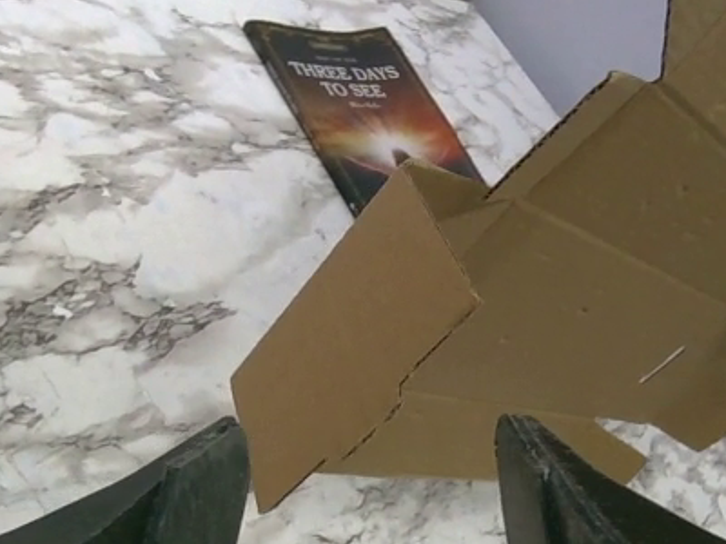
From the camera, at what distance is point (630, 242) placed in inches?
9.90

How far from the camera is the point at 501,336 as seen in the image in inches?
10.50

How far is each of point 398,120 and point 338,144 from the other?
80 mm

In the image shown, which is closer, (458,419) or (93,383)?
(458,419)

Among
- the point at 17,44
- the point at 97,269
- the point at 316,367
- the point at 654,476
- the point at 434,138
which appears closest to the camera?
the point at 316,367

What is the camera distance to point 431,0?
0.832 meters

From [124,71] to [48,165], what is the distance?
10.9 centimetres

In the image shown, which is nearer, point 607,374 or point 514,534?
point 514,534

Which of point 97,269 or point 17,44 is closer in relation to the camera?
point 97,269

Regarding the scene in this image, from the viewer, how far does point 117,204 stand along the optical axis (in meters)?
0.408

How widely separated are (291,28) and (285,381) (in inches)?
18.43

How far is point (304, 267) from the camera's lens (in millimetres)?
457

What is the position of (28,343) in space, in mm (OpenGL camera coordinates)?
(-152, -33, -329)

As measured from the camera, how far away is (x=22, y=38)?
0.447m

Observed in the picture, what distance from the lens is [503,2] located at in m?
0.922

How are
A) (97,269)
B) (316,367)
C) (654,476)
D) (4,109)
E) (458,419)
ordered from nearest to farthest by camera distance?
(316,367), (458,419), (97,269), (4,109), (654,476)

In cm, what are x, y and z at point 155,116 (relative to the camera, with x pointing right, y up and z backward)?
(-13.0, 9.7, -46.8)

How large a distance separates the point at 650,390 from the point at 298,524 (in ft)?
0.638

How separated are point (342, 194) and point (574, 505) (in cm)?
44.3

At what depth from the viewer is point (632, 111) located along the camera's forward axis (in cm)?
20.0

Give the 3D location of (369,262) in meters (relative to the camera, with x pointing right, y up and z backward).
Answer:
(0.002, 0.002, -0.180)

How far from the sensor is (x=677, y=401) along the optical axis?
0.385 meters
